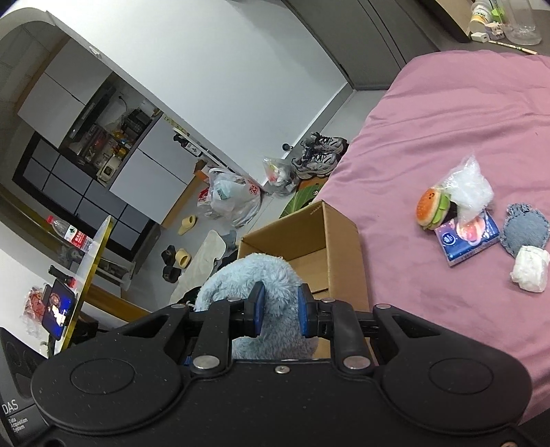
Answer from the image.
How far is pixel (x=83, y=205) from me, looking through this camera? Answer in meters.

2.149

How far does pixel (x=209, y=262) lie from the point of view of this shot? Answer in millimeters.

1443

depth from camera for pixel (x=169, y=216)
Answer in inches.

89.7

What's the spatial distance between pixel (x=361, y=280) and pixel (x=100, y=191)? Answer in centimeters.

284.8

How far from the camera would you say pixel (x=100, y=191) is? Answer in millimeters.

2217

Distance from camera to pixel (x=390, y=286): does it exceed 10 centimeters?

yes

